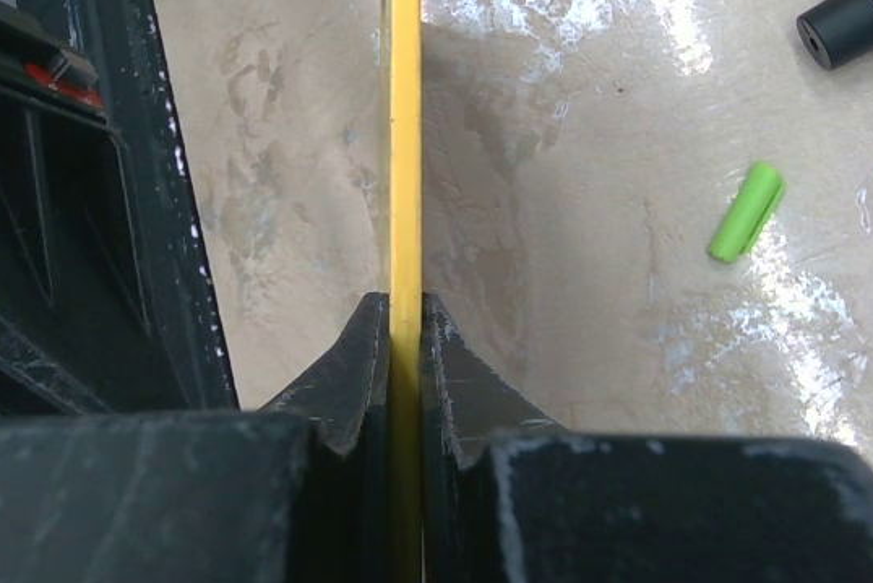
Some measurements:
How long is it, the green-capped marker at pixel (761, 192)?
About 1.6 inches.
The green-capped marker at pixel (761, 192): how wide?
Around 0.6 inches across.
